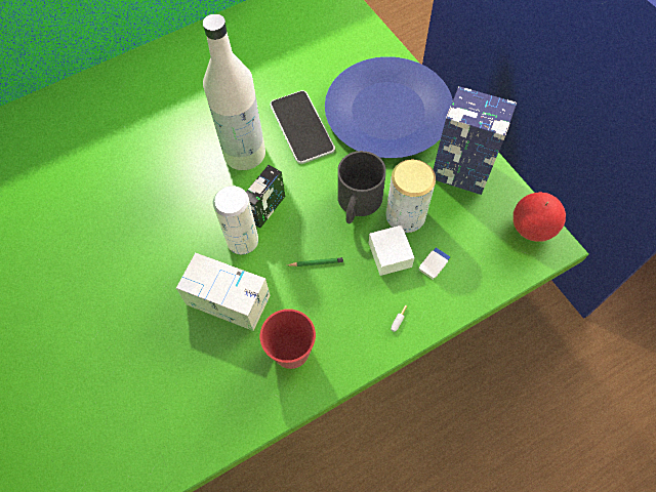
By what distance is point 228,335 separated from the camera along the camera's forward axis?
3.038ft

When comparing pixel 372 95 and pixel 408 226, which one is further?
pixel 372 95

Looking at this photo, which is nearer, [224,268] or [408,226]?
[224,268]

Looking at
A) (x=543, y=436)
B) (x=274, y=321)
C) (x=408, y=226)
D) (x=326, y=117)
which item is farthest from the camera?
(x=543, y=436)

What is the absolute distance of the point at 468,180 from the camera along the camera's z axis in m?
1.011

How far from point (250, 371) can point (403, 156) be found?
44.8 centimetres

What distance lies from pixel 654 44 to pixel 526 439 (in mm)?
977

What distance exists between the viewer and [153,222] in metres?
1.017

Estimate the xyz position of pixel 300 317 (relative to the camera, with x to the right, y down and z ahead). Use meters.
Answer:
(-0.039, 0.103, 0.868)

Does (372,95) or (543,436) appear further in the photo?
(543,436)

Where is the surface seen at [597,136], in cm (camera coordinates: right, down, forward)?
(57.7, -23.4, 131.5)

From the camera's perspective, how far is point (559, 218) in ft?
3.077

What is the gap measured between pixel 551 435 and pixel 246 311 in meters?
1.054

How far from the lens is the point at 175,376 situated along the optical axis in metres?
0.898

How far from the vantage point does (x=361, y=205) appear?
0.985 m

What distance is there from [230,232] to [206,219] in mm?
121

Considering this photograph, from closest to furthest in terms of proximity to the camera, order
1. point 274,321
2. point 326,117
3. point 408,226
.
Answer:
point 274,321 → point 408,226 → point 326,117

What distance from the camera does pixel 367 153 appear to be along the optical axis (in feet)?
3.212

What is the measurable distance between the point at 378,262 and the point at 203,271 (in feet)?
0.892

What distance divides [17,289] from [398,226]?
628 mm

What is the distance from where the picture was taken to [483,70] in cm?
156.4

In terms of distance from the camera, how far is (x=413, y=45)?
7.126ft

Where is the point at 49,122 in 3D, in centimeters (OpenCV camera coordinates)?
(-52.4, -23.3, 111.8)
